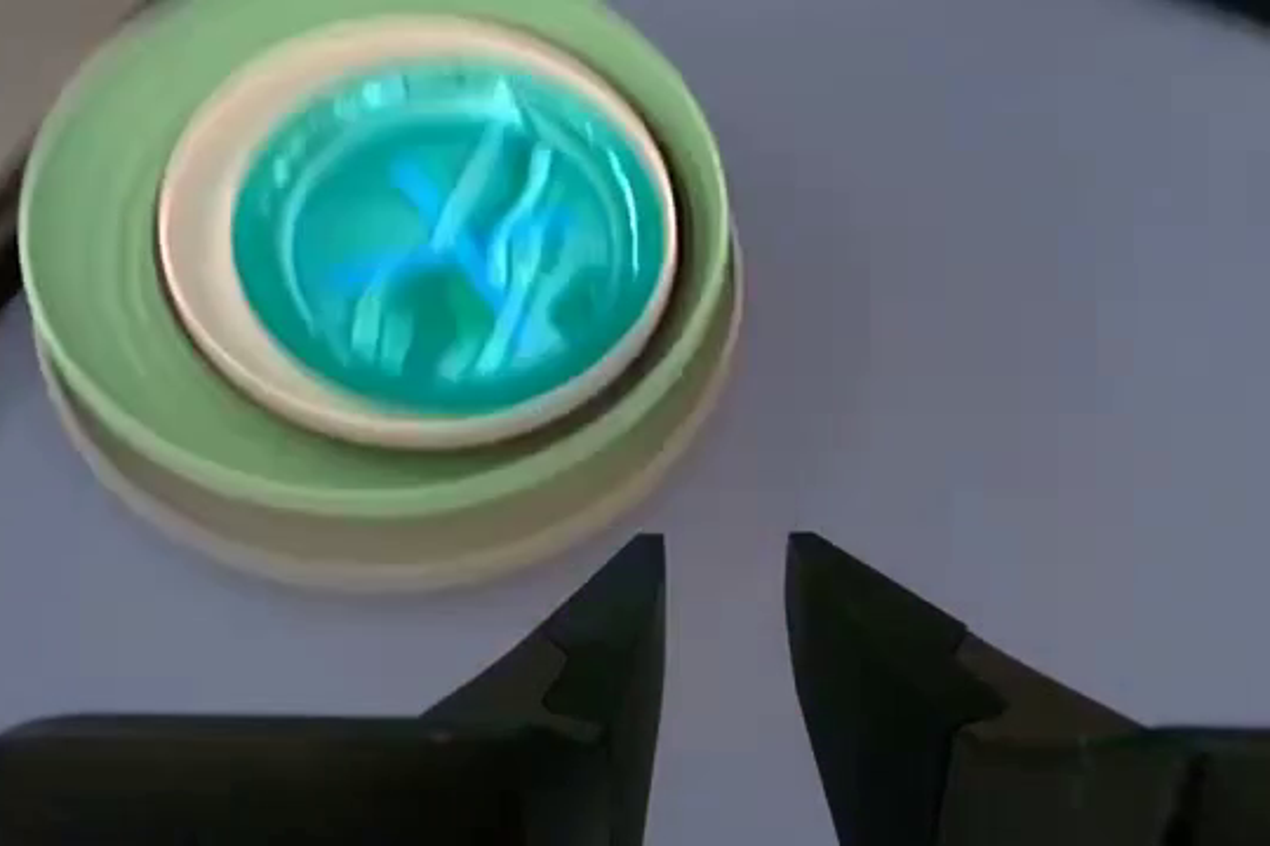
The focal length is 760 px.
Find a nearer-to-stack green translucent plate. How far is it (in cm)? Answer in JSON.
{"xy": [358, 478], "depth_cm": 24.8}
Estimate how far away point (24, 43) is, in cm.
33.1
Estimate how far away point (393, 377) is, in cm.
26.3
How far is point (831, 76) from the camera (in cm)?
38.9
